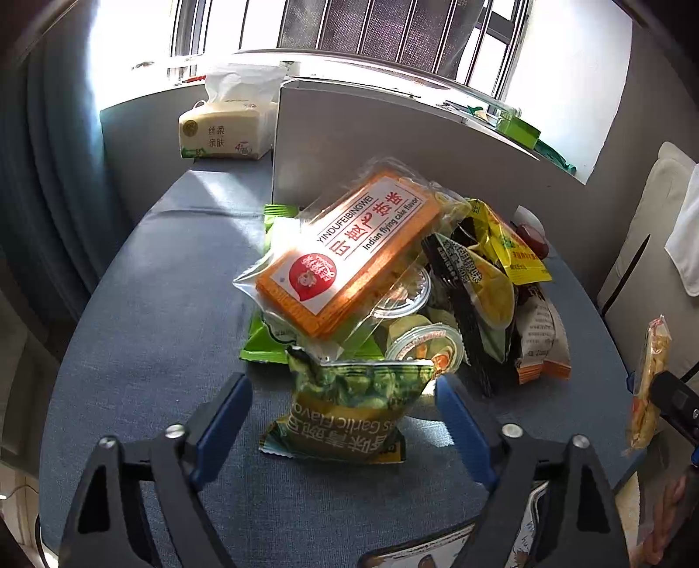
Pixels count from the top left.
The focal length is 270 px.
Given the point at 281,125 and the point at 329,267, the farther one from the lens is the point at 281,125.
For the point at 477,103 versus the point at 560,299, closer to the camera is the point at 560,299.
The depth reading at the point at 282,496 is 9.7 centimeters.
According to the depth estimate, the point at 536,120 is 58.1 centimeters from the camera.
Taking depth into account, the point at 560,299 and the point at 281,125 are 34.6 centimeters apart.
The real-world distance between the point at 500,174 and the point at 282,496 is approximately 32.9 centimeters.
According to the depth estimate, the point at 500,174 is 23.0 centimeters from the camera.
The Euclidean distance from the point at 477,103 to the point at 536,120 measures 24.9 centimeters.
